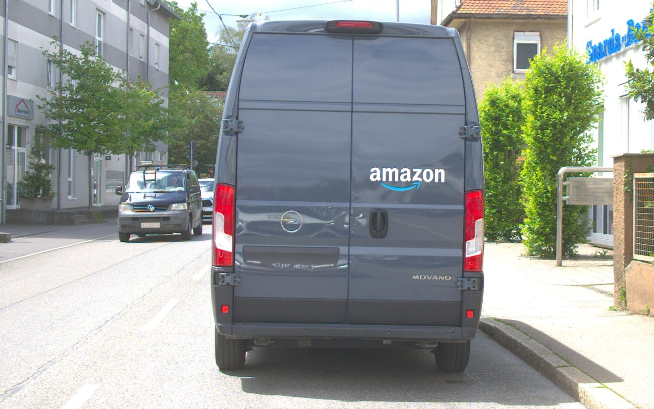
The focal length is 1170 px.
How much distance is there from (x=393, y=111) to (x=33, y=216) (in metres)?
33.4

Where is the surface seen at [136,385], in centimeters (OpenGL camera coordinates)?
(-141, -138, -875)

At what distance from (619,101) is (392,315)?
18.0 m

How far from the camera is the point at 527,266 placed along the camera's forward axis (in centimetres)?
2028

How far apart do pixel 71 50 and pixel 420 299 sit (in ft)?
122

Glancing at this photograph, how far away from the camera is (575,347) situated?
1016 centimetres

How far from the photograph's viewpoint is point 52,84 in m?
43.8

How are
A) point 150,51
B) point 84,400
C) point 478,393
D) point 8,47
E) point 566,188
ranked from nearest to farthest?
point 84,400, point 478,393, point 566,188, point 8,47, point 150,51

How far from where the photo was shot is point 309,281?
8312mm

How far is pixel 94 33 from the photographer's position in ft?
162

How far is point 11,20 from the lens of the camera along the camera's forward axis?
39345mm

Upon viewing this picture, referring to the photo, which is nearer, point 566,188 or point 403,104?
point 403,104

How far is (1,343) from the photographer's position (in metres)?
10.9

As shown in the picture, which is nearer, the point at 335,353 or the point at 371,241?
the point at 371,241

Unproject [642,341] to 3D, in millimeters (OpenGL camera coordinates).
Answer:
(2817, -1237, -10352)

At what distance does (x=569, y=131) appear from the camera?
21.2 m

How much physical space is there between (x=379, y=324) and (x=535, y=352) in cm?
228

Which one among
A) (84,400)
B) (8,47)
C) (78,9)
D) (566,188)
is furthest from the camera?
(78,9)

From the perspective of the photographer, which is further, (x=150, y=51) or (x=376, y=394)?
(x=150, y=51)

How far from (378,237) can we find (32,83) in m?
35.3

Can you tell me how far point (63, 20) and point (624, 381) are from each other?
129ft

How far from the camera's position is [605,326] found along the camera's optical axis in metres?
11.8

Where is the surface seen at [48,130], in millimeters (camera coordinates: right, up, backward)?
(-10224, 2586, -43176)
